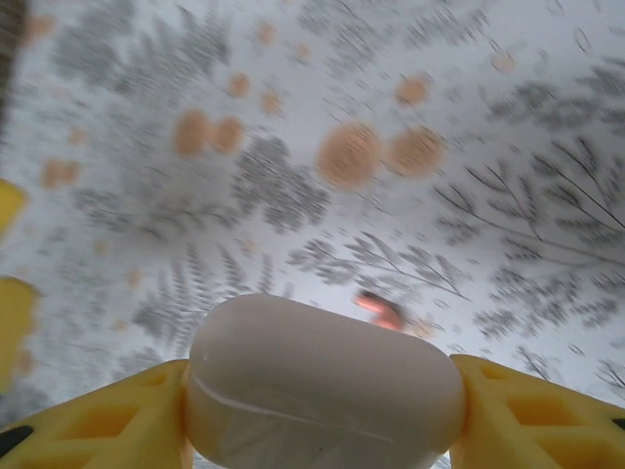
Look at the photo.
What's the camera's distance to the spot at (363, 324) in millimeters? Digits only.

81

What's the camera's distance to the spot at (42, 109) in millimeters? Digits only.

446

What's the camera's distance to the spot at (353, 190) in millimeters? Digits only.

234

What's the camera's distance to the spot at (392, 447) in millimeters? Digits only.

73

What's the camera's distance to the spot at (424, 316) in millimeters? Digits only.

203

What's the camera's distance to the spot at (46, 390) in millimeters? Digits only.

367

